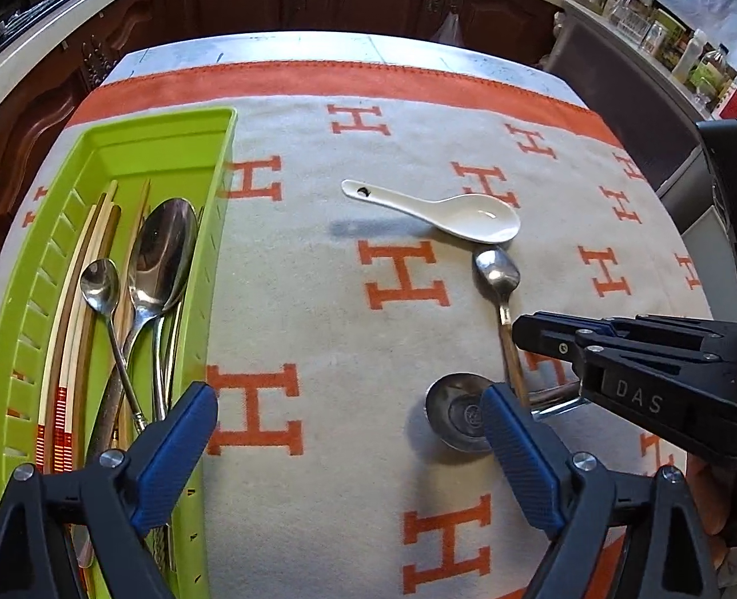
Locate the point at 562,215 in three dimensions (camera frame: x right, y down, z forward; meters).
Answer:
(0.162, -0.068, 0.254)

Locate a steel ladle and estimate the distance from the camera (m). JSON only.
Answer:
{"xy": [459, 412], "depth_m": 0.156}

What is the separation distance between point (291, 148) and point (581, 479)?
25.3cm

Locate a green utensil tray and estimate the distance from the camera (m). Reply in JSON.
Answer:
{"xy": [162, 134], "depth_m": 0.185}

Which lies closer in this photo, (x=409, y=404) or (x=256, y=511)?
(x=256, y=511)

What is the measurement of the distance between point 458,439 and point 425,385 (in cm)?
3.4

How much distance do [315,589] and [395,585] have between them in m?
0.037

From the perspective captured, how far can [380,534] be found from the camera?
0.138 metres

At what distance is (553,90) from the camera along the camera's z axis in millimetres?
398

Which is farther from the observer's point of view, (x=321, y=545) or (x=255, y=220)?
(x=255, y=220)

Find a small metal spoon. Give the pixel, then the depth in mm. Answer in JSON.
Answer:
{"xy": [499, 271], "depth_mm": 204}

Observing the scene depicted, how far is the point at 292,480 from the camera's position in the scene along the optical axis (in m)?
0.143

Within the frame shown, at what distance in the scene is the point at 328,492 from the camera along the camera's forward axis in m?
0.144

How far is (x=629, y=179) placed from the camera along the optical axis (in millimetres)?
316

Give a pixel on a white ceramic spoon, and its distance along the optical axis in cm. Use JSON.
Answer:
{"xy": [438, 210], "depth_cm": 21.6}

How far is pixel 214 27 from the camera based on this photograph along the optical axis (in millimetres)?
639

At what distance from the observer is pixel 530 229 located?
0.238 metres

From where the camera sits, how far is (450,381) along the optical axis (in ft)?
0.534

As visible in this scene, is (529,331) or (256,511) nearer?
(256,511)

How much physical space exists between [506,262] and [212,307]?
6.90 inches

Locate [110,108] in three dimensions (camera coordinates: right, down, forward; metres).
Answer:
(-0.252, -0.189, 0.239)
